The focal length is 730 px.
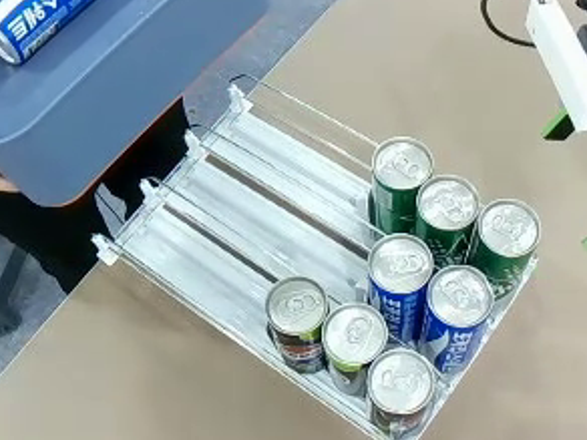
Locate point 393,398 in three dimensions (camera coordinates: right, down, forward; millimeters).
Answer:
(76, 134, 531)

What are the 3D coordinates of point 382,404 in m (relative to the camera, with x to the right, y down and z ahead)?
(0.069, 0.138, 0.530)

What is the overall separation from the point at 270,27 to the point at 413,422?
1.70 metres

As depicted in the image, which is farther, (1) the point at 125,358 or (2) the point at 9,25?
(1) the point at 125,358

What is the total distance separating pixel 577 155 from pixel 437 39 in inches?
8.57

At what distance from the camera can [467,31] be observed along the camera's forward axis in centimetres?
84.0

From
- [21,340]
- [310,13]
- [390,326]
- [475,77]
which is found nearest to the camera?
[390,326]

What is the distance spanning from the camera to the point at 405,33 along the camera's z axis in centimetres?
84.7

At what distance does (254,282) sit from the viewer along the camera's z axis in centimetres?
71.6

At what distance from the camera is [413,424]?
0.58 m

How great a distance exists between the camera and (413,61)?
2.713 ft

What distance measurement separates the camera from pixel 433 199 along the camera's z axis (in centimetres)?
58.5

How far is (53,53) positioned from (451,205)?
0.36 metres

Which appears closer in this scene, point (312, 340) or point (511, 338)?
point (312, 340)

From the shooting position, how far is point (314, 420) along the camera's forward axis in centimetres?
65.2

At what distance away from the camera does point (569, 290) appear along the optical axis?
0.68 metres

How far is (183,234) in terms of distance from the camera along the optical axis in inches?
29.48

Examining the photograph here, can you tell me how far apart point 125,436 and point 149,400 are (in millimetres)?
43

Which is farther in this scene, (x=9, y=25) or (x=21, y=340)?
(x=21, y=340)

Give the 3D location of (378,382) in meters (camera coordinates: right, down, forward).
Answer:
(0.066, 0.123, 0.537)

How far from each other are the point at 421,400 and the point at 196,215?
33.5 centimetres

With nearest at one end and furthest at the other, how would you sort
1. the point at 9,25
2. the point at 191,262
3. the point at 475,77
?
the point at 9,25, the point at 191,262, the point at 475,77

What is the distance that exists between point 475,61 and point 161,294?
44.6 centimetres
